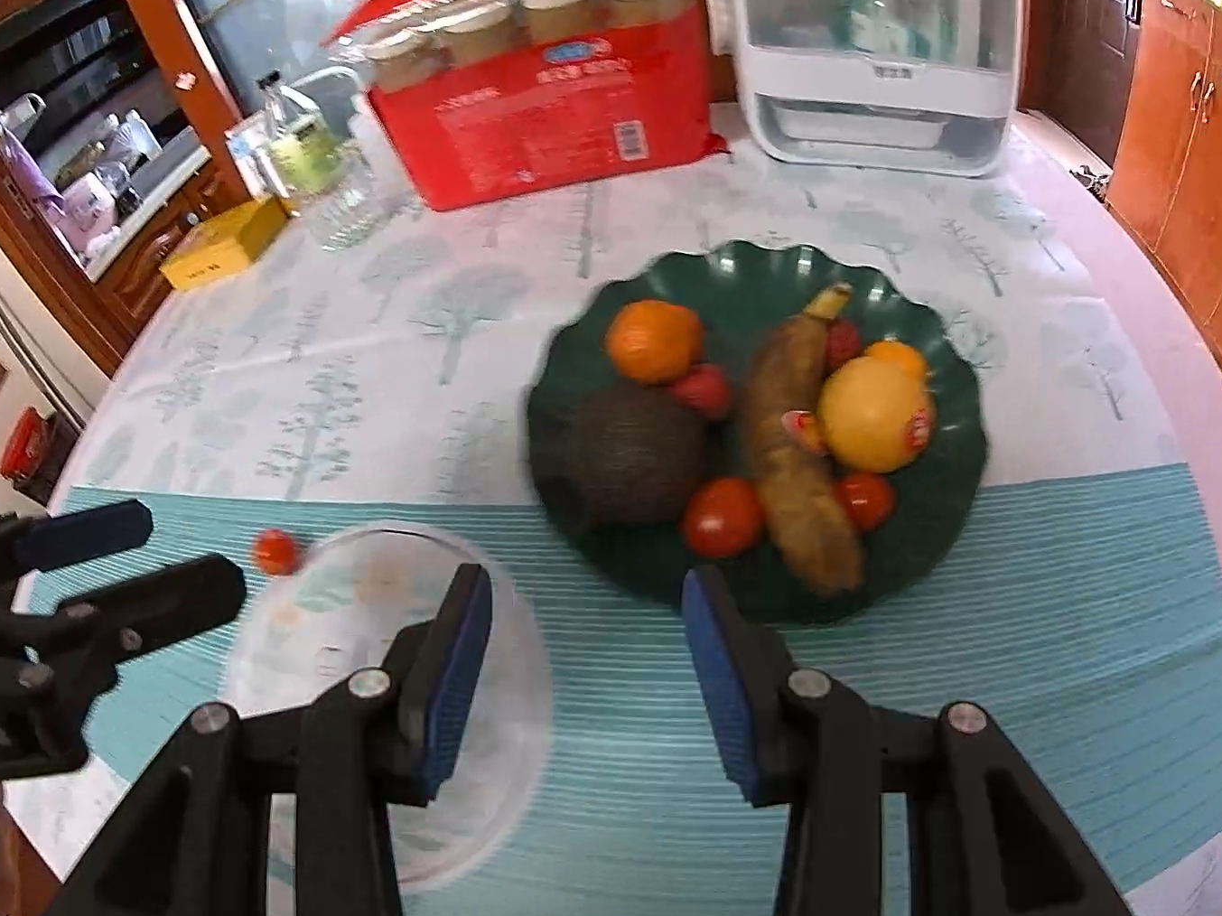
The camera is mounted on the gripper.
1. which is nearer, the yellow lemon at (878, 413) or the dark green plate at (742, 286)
The yellow lemon sits closer.
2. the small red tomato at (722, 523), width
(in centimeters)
I'd put it at 3.6 cm.
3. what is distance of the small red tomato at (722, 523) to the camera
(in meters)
The camera is 0.225 m from the small red tomato at (722, 523).
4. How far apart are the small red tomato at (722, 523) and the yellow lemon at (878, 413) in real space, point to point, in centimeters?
I'd say 8.5 cm.
